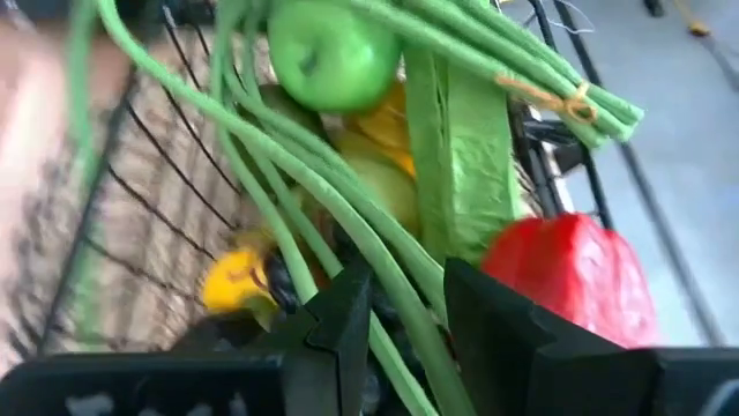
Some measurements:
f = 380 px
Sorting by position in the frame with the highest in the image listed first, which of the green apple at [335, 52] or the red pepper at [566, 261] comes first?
the green apple
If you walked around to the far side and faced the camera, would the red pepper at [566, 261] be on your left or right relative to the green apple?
left
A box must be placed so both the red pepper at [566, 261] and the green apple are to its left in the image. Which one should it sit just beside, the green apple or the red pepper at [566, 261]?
the red pepper
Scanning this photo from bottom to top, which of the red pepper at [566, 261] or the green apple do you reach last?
the green apple
